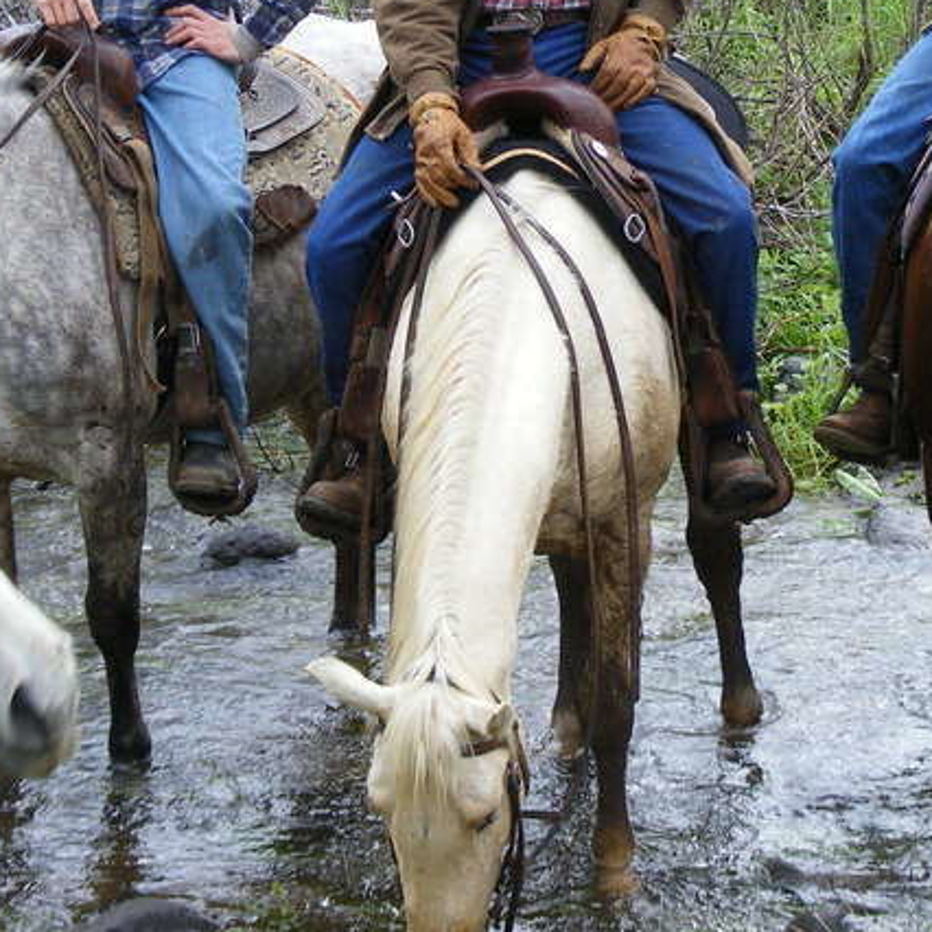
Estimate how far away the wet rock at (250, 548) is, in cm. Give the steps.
Endpoints: (201, 554), (301, 541)
Physical size ≈ 35.5 cm
Size in the image = √((301 − 201)² + (554 − 541)²) = 101 px
Focal length ≈ 1980 px
Depth = focal length × physical size / size in the image = 1980 × 35.5 / 101 = 695.9 cm
